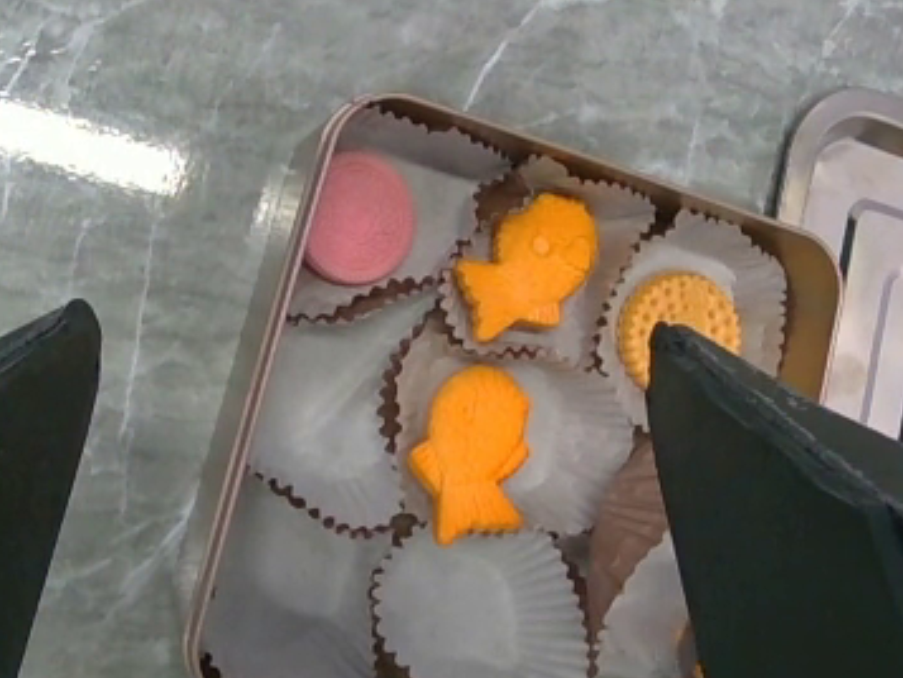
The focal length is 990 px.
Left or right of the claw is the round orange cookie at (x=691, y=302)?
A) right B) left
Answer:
A
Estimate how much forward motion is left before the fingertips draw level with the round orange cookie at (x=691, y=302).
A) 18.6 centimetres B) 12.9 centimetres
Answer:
B
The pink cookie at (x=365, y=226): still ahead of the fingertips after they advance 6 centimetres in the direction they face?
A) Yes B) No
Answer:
A
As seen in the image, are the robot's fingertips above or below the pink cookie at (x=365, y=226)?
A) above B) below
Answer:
B
